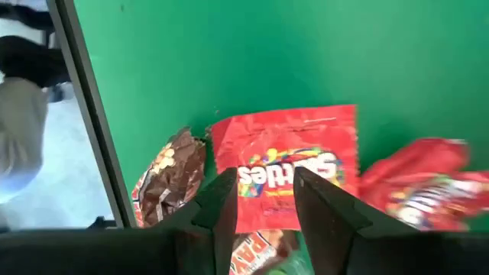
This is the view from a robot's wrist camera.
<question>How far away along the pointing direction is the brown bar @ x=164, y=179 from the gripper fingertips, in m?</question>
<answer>~0.024 m</answer>
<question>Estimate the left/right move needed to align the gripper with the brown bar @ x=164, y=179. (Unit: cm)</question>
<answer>left by 5.4 cm</answer>
